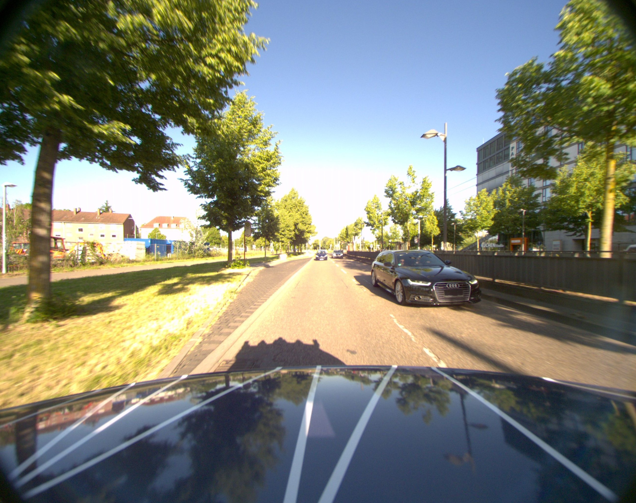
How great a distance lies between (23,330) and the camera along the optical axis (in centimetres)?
426

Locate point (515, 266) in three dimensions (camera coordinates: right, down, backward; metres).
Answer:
(5.32, 0.33, -6.05)

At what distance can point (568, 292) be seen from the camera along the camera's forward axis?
4.78m

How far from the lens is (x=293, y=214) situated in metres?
40.3

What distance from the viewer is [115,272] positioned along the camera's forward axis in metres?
15.2

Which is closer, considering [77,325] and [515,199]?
[77,325]

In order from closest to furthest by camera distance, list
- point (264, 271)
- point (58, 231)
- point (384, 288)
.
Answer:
1. point (384, 288)
2. point (264, 271)
3. point (58, 231)

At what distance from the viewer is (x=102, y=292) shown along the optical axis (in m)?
7.97

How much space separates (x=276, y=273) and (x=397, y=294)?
9350 mm

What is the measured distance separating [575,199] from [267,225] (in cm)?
2485

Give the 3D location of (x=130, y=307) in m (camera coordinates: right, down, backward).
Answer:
(-5.24, 1.49, -6.19)

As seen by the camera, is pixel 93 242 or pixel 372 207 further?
pixel 372 207

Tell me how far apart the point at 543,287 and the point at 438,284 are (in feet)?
7.26

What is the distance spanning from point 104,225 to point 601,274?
9533 centimetres

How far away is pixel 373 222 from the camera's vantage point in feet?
78.4

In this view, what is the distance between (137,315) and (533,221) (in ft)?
145

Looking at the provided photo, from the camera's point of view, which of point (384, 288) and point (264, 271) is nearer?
point (384, 288)

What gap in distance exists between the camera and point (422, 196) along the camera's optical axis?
531 inches

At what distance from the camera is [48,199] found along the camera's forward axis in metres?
4.90

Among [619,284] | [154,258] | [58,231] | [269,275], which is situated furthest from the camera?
[58,231]

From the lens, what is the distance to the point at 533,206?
102 ft

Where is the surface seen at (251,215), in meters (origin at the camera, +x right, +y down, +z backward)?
(-4.60, -2.63, -15.10)

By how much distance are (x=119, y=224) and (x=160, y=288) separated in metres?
82.5
